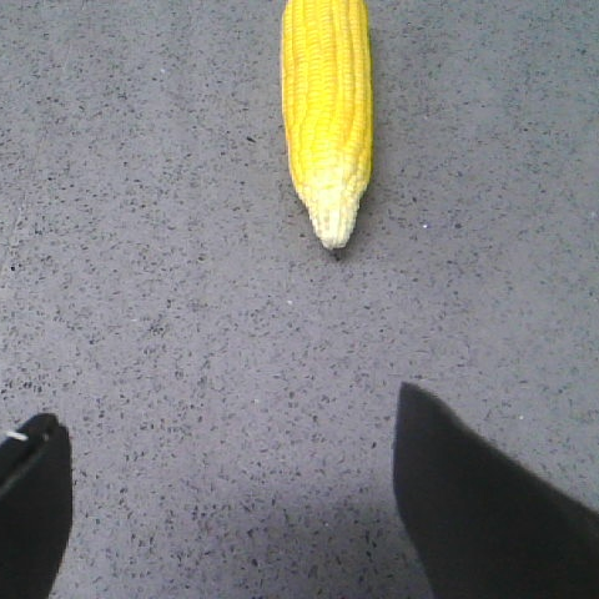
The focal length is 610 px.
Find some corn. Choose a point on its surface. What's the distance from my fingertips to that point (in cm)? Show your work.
Where the fingertips would meet: at (240, 453), depth ≈ 11.7 cm
Corn: at (326, 107), depth ≈ 31.5 cm
Ahead = object depth - fingertip depth = 31.5 - 11.7 = 19.8 cm
Right of the fingertips ≈ 4.9 cm
Down from the fingertips ≈ -12.2 cm
Straight-line distance = sqrt(ahead^2 + right^2 + down^2) = sqrt(19.8^2 + 4.9^2 + (-12.2)^2) = 23.8 cm
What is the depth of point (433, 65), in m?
0.395
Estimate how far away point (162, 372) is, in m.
0.287
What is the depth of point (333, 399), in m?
0.280
